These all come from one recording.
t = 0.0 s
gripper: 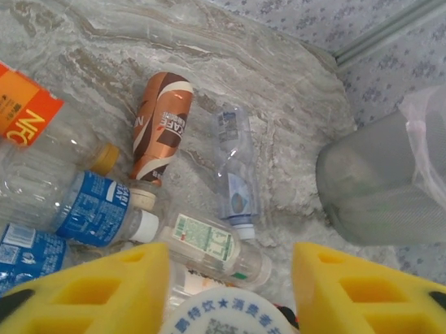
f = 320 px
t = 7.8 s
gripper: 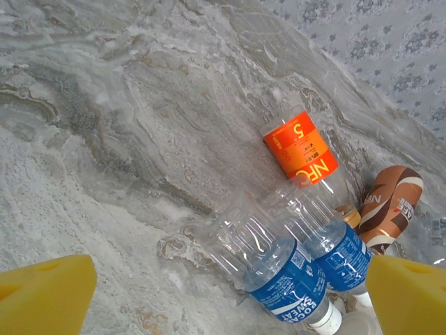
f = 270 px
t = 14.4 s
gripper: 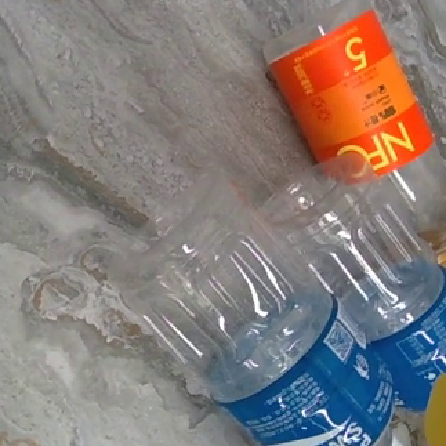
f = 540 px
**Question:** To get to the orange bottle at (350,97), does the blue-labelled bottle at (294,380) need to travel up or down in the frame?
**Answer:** Up.

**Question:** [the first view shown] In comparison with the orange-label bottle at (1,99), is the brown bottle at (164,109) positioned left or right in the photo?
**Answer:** Right.

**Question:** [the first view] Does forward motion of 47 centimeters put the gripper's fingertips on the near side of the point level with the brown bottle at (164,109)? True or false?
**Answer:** False.

